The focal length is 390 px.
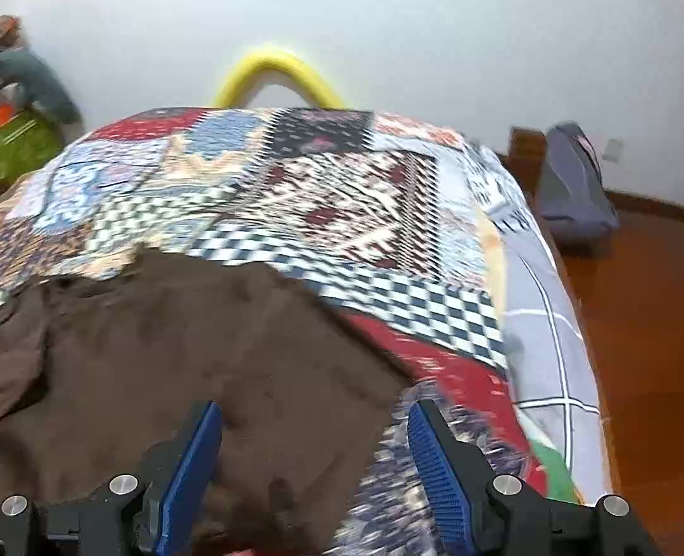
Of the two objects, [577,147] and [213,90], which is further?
[213,90]

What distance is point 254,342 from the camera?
20.2cm

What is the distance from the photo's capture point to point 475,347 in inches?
10.01

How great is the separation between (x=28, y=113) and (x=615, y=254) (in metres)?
2.323

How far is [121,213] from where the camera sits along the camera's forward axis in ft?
1.466

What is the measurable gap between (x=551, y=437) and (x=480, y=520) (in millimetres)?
227

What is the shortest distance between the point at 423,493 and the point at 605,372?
976 millimetres

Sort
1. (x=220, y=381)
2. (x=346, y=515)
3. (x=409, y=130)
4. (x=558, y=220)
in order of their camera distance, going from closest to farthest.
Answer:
(x=346, y=515) → (x=220, y=381) → (x=409, y=130) → (x=558, y=220)

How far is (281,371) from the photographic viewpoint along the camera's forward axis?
7.21 inches

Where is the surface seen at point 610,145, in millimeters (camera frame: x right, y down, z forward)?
(1050, -535, 1203)

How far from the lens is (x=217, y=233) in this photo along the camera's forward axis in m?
0.315

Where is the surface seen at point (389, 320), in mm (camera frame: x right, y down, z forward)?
(30, 26, 244)

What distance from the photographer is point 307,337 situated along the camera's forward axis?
190 mm

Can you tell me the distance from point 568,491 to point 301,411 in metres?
0.165

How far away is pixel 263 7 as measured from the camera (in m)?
1.041

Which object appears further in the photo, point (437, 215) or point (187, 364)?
point (437, 215)

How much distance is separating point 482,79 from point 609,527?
137.5cm

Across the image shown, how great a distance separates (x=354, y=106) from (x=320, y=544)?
133.8 cm

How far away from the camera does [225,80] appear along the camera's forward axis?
1.224 meters

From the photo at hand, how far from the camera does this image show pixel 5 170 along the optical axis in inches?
41.22

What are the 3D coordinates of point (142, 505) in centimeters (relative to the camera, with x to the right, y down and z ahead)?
(-4.0, 4.6, 6.2)

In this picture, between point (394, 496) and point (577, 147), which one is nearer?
point (394, 496)

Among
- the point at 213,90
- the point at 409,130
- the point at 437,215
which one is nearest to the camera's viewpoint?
the point at 437,215
